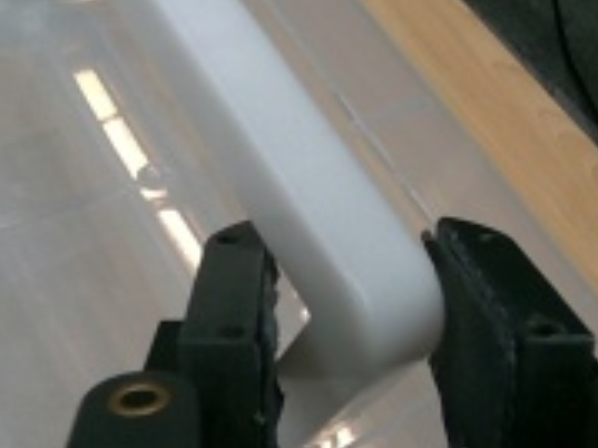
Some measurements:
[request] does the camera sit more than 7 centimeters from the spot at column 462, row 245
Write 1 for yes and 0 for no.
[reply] 1
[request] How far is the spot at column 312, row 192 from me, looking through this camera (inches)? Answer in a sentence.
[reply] Along the camera's viewing axis, the spot at column 312, row 192 is 3.8 inches out.
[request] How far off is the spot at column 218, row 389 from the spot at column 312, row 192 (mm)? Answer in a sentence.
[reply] The distance of the spot at column 312, row 192 from the spot at column 218, row 389 is about 31 millimeters.
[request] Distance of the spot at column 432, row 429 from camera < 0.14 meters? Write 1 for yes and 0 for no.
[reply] 0
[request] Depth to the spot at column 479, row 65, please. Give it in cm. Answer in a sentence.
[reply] The spot at column 479, row 65 sits 45.6 centimeters from the camera.
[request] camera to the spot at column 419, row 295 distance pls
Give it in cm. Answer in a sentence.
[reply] From the viewpoint of this photo, the spot at column 419, row 295 is 9.3 centimeters away.
